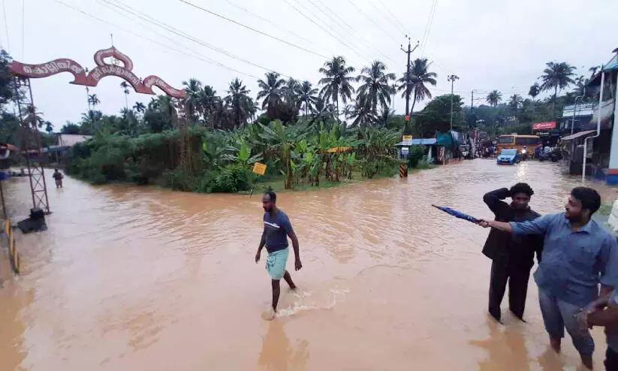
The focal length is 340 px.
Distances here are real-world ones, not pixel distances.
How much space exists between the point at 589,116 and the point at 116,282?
39622mm

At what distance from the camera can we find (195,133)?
57.0 feet

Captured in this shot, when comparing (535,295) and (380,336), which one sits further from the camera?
(535,295)

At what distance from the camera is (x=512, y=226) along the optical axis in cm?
321

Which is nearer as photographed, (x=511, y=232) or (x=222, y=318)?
(x=511, y=232)

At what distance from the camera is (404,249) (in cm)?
724

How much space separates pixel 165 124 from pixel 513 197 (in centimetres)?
3926

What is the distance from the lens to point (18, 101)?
32.9 ft

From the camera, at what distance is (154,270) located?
251 inches

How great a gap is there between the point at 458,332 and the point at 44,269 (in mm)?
7497

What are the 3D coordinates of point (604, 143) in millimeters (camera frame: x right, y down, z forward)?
(14697, -2070, 16812)

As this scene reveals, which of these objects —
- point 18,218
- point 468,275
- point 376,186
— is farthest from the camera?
point 376,186

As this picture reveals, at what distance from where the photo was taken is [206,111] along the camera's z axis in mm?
44188

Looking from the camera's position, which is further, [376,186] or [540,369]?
[376,186]

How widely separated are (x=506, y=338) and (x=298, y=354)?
2.41 metres

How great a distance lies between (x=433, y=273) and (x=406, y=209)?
5.81 meters

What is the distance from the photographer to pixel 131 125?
4225cm

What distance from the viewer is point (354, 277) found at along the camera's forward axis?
228 inches

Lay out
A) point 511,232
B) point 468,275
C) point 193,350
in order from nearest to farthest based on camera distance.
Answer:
1. point 511,232
2. point 193,350
3. point 468,275

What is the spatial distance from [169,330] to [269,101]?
3892cm

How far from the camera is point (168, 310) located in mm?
4824

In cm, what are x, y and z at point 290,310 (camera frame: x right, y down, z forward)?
(-25, 173, 468)

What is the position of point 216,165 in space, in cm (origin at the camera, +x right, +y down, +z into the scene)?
(-461, -99, 1688)
